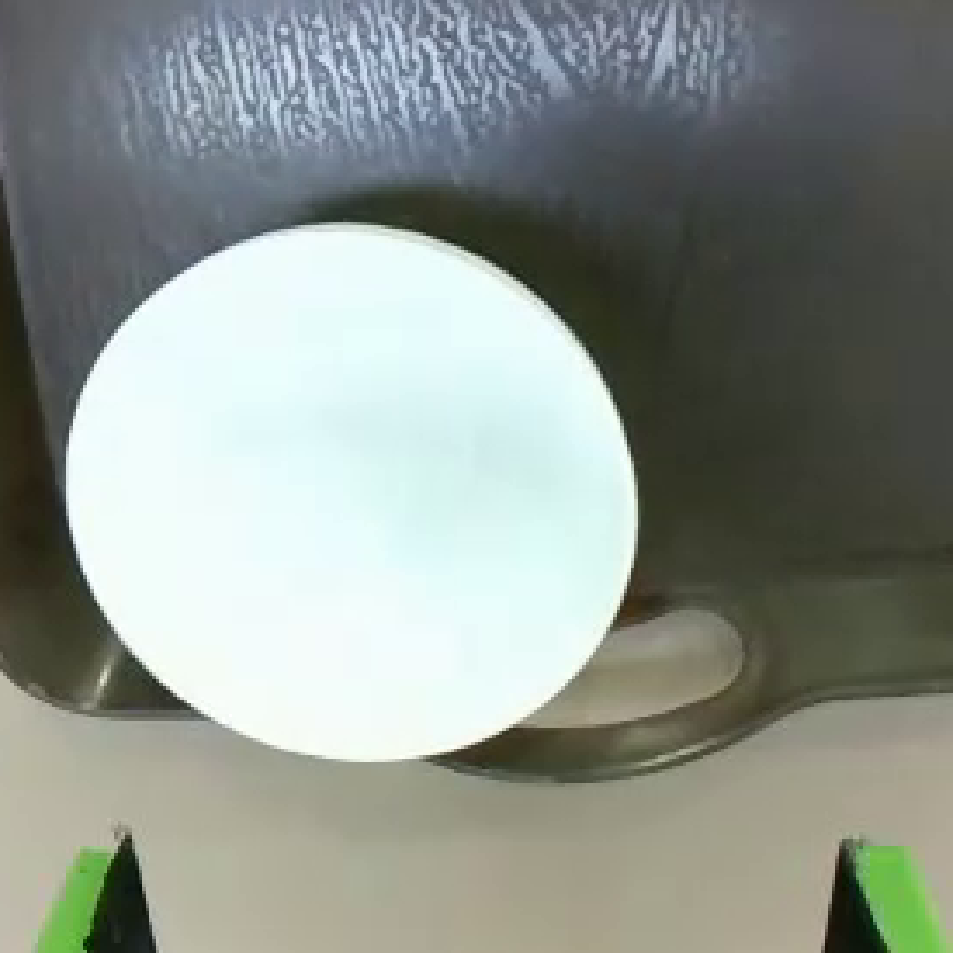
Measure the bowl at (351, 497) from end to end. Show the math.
Physical size ≈ 11.2 cm
Edges: (94, 363), (612, 622)
Size in the image = √((612 − 94)² + (622 − 363)²) = 579 px
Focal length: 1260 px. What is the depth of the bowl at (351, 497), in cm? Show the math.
Depth = focal length × physical size / size in the image = 1260 × 11.2 / 579 = 24.4 cm
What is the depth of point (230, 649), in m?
0.25
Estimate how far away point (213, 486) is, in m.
0.24
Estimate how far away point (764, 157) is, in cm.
25.9
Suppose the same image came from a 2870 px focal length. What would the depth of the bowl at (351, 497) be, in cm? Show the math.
Depth = focal length × physical size / size in the image = 2870 × 11.2 / 579 = 55.5 cm
